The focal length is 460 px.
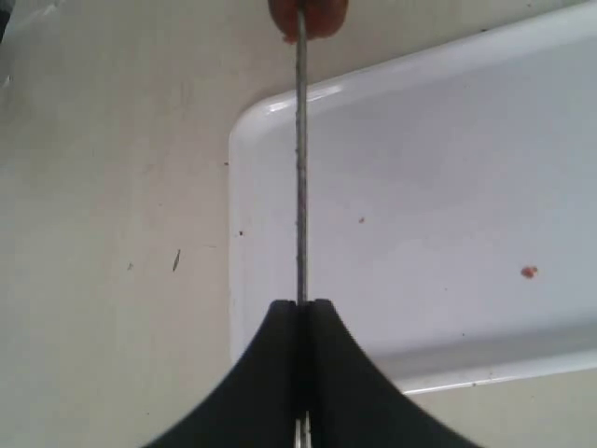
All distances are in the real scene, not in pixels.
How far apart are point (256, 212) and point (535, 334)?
0.16 m

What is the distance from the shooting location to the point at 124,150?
34.7 centimetres

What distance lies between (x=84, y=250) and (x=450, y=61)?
0.875ft

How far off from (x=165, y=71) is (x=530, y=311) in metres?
0.31

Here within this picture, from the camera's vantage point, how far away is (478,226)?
0.23 m

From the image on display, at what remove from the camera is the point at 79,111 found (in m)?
0.39

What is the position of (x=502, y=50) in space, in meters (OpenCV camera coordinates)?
(0.122, -0.092, 0.275)

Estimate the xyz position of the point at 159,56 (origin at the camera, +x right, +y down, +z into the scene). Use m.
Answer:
(-0.116, -0.125, 0.388)

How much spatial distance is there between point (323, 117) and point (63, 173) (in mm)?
208

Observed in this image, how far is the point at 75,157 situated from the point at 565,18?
0.35m

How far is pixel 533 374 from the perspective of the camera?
194 millimetres

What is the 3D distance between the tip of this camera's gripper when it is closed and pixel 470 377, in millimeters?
116

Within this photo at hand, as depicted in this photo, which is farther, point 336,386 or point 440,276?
point 440,276

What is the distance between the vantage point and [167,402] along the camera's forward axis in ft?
0.80

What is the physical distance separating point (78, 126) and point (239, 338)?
0.795ft

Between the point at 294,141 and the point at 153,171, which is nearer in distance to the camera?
the point at 294,141

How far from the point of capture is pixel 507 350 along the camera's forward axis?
199 millimetres

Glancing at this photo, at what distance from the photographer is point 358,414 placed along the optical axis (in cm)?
6.9

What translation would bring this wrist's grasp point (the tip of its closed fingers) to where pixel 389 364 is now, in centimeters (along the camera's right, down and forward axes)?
(4.1, 3.9, 9.2)

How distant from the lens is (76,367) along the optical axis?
0.886 feet

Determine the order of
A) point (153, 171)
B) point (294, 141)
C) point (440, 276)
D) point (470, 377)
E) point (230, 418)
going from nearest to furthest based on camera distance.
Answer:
point (230, 418)
point (470, 377)
point (440, 276)
point (294, 141)
point (153, 171)

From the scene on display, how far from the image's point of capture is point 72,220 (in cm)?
33.0

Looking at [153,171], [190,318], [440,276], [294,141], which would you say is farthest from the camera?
[153,171]

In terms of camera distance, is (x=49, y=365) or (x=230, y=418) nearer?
(x=230, y=418)

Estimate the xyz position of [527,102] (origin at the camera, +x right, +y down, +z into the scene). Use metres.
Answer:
(0.127, -0.057, 0.255)

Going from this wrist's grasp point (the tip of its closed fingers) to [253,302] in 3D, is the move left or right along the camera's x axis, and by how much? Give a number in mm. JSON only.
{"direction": "left", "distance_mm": 26}

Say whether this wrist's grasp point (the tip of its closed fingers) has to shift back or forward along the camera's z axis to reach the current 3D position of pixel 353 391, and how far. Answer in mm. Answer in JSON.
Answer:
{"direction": "back", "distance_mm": 44}
